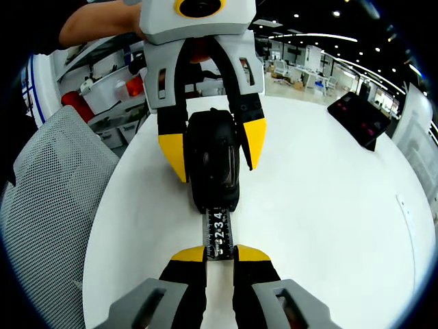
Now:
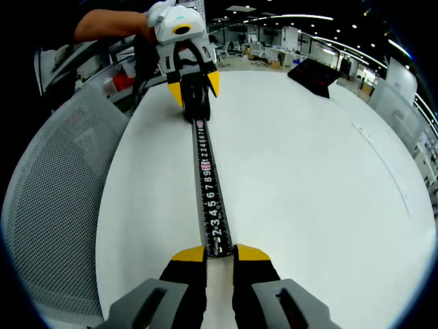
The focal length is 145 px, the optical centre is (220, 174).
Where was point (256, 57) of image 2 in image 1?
[280, 75]
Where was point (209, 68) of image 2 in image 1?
[242, 115]
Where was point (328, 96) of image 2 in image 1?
[373, 149]
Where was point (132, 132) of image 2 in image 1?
[113, 194]
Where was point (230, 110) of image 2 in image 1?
[265, 192]
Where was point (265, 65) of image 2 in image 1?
[288, 85]
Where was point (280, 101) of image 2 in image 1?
[333, 170]
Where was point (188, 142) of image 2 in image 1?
hidden
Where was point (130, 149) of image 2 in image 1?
[107, 233]
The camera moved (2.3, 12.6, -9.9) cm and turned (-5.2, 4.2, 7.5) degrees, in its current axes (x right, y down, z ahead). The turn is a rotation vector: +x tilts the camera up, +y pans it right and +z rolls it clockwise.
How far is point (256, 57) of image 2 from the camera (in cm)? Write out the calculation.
Match in image 1: (280, 75)
Lens distortion: too large to triangulate
Estimated depth ≈ 330.4 cm
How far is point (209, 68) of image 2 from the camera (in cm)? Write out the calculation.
Match in image 1: (242, 115)
Lens distortion: too large to triangulate
Estimated depth ≈ 20.6 cm
